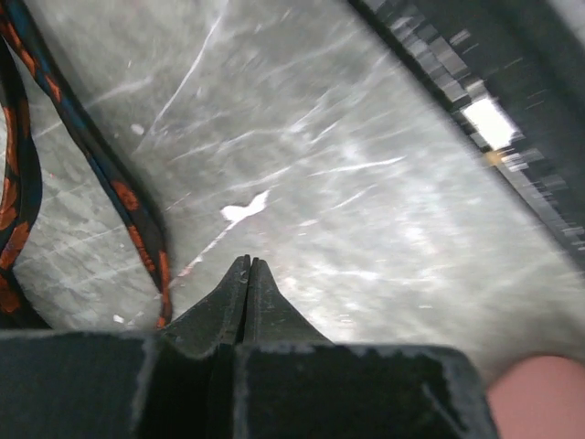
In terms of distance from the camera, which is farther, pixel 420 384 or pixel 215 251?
pixel 215 251

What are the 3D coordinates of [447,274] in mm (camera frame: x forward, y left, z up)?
(251, -96, -35)

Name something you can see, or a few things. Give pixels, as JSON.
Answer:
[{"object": "tie", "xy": [11, 155]}]

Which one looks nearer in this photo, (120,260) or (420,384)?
(420,384)

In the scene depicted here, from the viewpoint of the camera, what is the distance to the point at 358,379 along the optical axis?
3.2 cm

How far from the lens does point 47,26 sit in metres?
0.228

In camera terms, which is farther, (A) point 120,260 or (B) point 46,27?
(A) point 120,260

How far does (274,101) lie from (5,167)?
0.633ft

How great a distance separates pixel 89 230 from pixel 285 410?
0.904 ft

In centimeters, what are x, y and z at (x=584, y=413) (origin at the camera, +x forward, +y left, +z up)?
(20.9, -15.0, -10.0)

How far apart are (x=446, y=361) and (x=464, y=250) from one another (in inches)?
9.06

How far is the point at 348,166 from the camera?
0.236 metres

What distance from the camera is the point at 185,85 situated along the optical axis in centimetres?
23.1

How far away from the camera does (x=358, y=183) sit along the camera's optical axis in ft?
0.784

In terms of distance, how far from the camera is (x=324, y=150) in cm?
23.5

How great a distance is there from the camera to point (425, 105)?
22.2 centimetres

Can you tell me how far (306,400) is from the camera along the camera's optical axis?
0.031 meters

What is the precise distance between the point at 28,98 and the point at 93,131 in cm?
4.9
